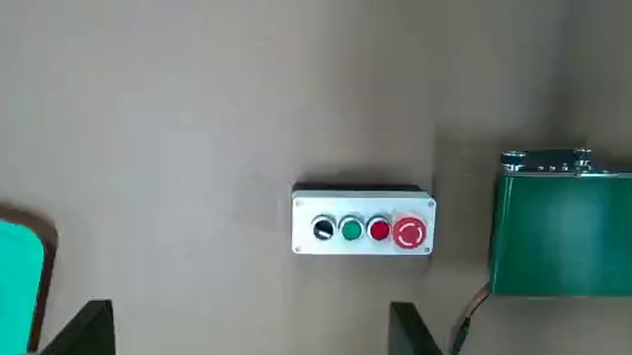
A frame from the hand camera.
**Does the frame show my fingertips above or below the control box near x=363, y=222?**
Below

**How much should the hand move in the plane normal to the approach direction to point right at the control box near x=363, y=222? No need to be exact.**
Right 10 centimeters and down 8 centimeters

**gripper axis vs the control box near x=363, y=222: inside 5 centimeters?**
No

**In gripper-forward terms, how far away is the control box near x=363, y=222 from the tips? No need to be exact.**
Roughly 40 centimeters

